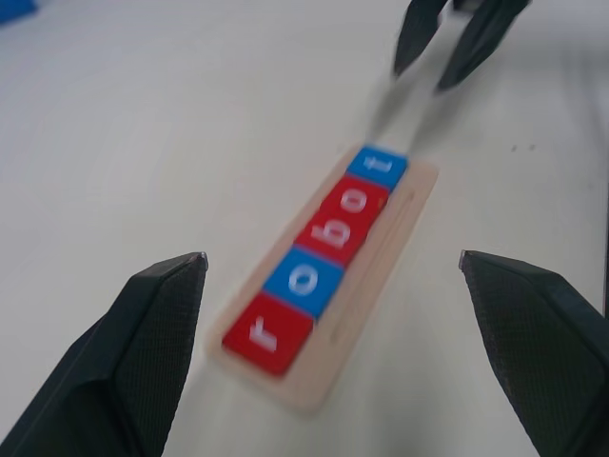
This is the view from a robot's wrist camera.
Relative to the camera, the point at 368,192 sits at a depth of 22.0 cm.
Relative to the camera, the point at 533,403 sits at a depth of 7.3 cm.
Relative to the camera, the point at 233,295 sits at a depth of 18.8 cm.
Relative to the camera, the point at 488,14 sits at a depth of 20.0 cm.
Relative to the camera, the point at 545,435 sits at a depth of 6.9 cm.
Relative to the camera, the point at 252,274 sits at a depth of 19.3 cm.
